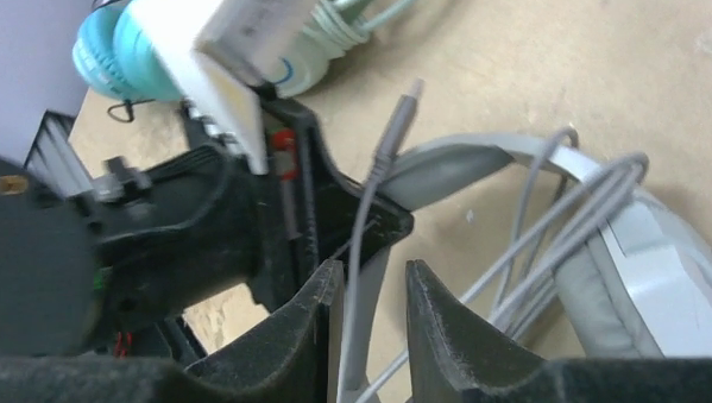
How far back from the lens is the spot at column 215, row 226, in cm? 19.5 cm.
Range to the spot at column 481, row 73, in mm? 309 mm.
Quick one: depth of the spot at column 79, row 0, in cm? 60.2 cm.
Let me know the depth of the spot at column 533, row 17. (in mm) 293 mm.
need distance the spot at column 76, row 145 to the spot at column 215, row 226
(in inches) 20.0 in.
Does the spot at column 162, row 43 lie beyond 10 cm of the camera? Yes.
